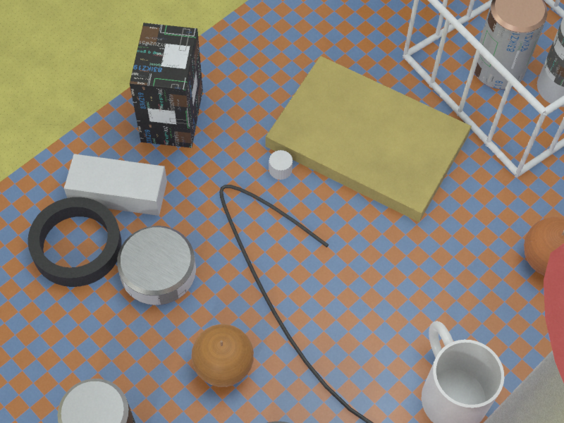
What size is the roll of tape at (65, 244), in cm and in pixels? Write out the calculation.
Actual size ~ 10.0 cm
Edge pixels: (31, 256), (118, 227)
Size in pixels = sqrt((118 - 31)**2 + (256 - 227)**2) = 92 px
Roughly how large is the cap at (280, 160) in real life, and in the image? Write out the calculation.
Actual size ~ 3.4 cm
Edge pixels: (280, 150), (280, 179)
Size in pixels = 179 - 150 = 29 px
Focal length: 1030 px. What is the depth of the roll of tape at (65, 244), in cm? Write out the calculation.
Depth = focal length * actual size / size in pixels = 1030 * 10.0 / 92 = 112.0 cm
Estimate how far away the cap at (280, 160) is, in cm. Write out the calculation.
Depth = focal length * actual size / size in pixels = 1030 * 3.4 / 29 = 120.8 cm
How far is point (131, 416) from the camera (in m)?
0.985
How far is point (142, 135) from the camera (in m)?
1.222
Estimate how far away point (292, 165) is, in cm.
120.9
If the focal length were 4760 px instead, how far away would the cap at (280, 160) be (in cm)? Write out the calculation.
Depth = focal length * actual size / size in pixels = 4760 * 3.4 / 29 = 558.1 cm
